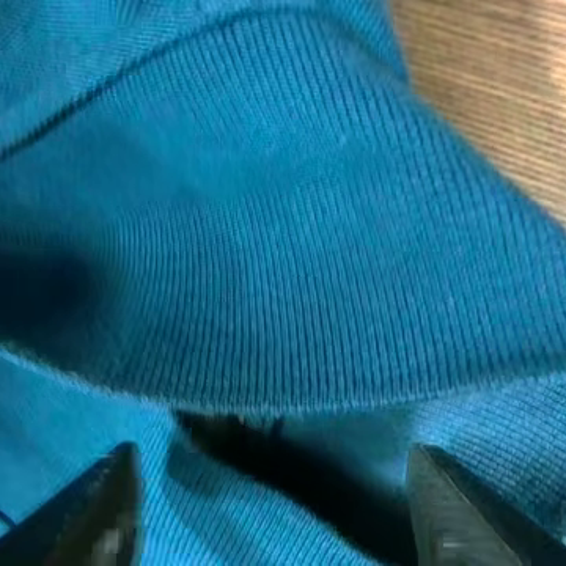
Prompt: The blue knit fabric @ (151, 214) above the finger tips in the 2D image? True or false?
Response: True.

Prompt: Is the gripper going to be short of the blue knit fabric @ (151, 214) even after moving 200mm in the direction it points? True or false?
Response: false

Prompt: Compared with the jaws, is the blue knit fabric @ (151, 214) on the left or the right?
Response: Looks like left.

